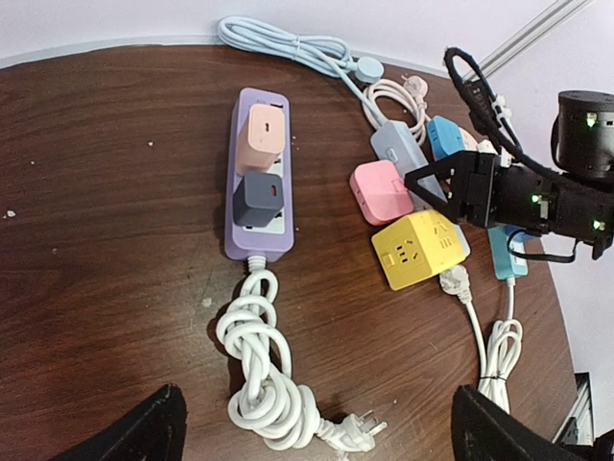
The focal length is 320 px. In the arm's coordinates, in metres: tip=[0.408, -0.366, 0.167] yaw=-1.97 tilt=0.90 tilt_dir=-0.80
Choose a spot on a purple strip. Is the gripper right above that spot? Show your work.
Purple strip: at (257, 240)
Going straight down, the gripper lands at: (226, 378)
Gap right in the picture: about 0.010 m
Gap up in the picture: about 0.103 m
Picture right, in the arm's axes = (cos(yaw), sin(yaw)) = (cos(-1.97), sin(-1.97)) = (-0.389, -0.921)
Picture up, in the arm's axes = (-sin(yaw), cos(yaw)) = (0.921, -0.389)
Move = gap right * picture right + gap up * picture up = 0.010 * (-0.389, -0.921) + 0.103 * (0.921, -0.389) = (0.091, -0.049) m
Target = tip + move = (0.408, -0.366) + (0.091, -0.049) = (0.499, -0.415) m
Length of the move = sqrt(0.091^2 + (-0.049)^2) = 0.103 m
Lined up (within 0.02 m)? 0.103 >= 0.02, so no
